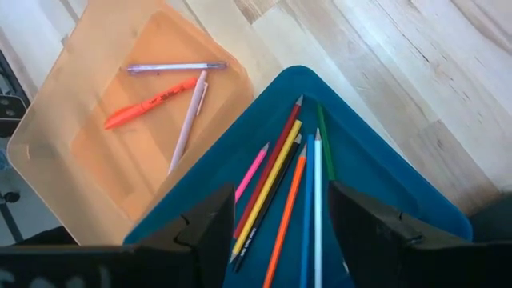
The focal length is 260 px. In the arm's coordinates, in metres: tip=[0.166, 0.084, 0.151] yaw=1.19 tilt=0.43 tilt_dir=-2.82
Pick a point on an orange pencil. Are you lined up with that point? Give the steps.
Orange pencil: at (301, 162)
Where the gripper would land: (310, 158)
Error right in the image ≈ -0.009 m
Error up in the image ≈ -0.005 m
Image right, in the arm's axes = (cos(yaw), sin(yaw)) = (cos(1.19), sin(1.19)) = (0.372, 0.928)
Image up, in the arm's axes = (-sin(yaw), cos(yaw)) = (-0.928, 0.372)
Move = error right × image right + error up × image up = -0.009 × (0.372, 0.928) + (-0.005) × (-0.928, 0.372) = (0.001, -0.010) m
Goal = tip + move = (0.166, 0.084) + (0.001, -0.010) = (0.167, 0.074) m
Length of the move = √(0.001² + (-0.010)²) = 0.010 m
Lined up (within 0.02 m)? 0.010 < 0.02, so yes
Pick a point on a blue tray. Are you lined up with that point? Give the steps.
Blue tray: at (374, 170)
Where the gripper would land: (310, 158)
Error right in the image ≈ 0.061 m
Error up in the image ≈ -0.011 m
Image right, in the arm's axes = (cos(yaw), sin(yaw)) = (cos(1.19), sin(1.19)) = (0.372, 0.928)
Image up, in the arm's axes = (-sin(yaw), cos(yaw)) = (-0.928, 0.372)
Move = error right × image right + error up × image up = 0.061 × (0.372, 0.928) + (-0.011) × (-0.928, 0.372) = (0.033, 0.053) m
Goal = tip + move = (0.166, 0.084) + (0.033, 0.053) = (0.199, 0.137) m
Length of the move = √(0.033² + 0.053²) = 0.062 m
Lined up (within 0.02 m)? 0.062 ≥ 0.02, so no
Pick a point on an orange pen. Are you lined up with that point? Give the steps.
Orange pen: at (130, 112)
Where the gripper would land: (310, 158)
Error right in the image ≈ -0.221 m
Error up in the image ≈ 0.052 m
Image right, in the arm's axes = (cos(yaw), sin(yaw)) = (cos(1.19), sin(1.19)) = (0.372, 0.928)
Image up, in the arm's axes = (-sin(yaw), cos(yaw)) = (-0.928, 0.372)
Move = error right × image right + error up × image up = -0.221 × (0.372, 0.928) + 0.052 × (-0.928, 0.372) = (-0.130, -0.186) m
Goal = tip + move = (0.166, 0.084) + (-0.130, -0.186) = (0.036, -0.102) m
Length of the move = √((-0.130)² + (-0.186)²) = 0.227 m
Lined up (within 0.02 m)? 0.227 ≥ 0.02, so no
